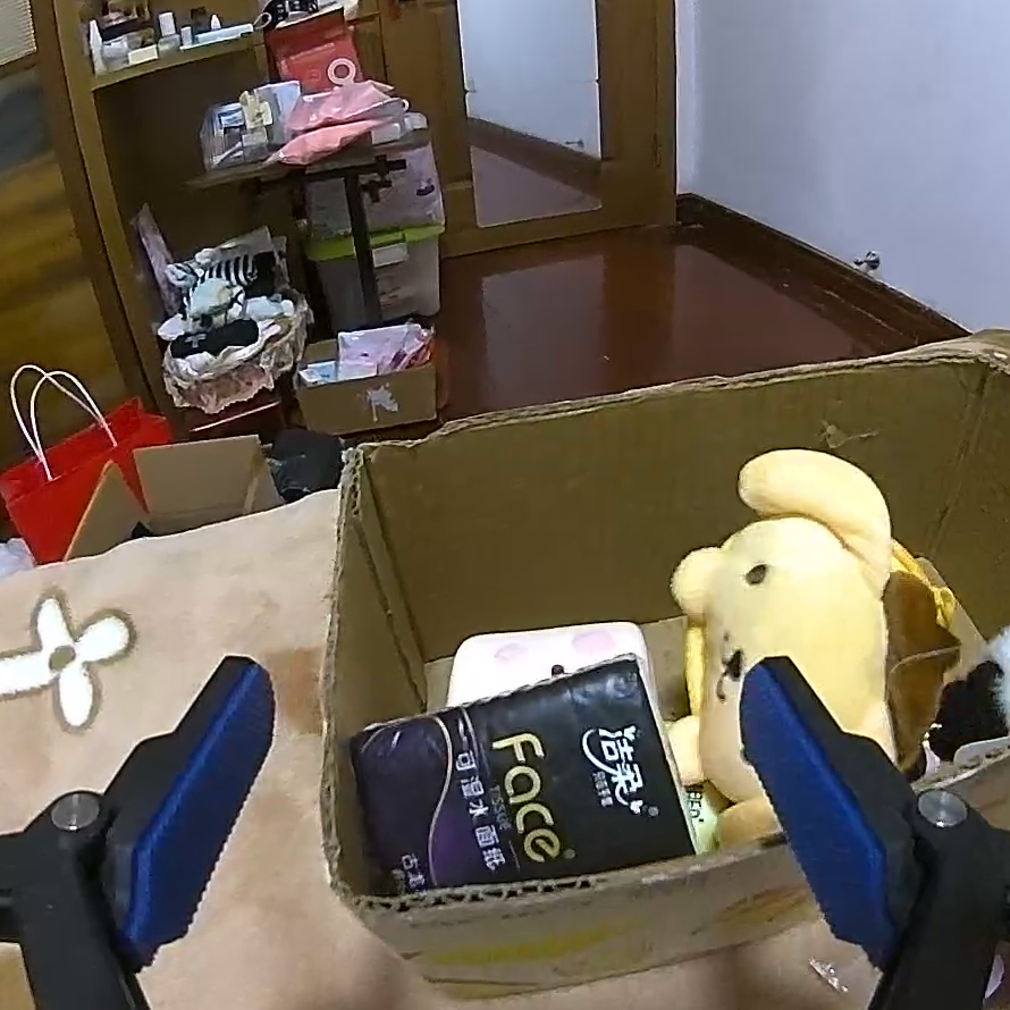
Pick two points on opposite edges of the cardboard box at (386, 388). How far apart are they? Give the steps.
True size ≈ 23.5 cm
Edges: (297, 388), (435, 388)
Size in pixels = 435 − 297 = 138 px
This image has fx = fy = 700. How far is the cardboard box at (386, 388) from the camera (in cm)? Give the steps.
Distance = focal length × true size ÷ size in pixels = 700 × 23.5 ÷ 138 = 119.2 cm
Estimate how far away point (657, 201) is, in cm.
205.3
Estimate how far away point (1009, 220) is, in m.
1.05
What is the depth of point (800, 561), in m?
0.17
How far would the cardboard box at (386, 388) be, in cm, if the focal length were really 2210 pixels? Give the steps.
Distance = focal length × true size ÷ size in pixels = 2210 × 23.5 ÷ 138 = 376.3 cm
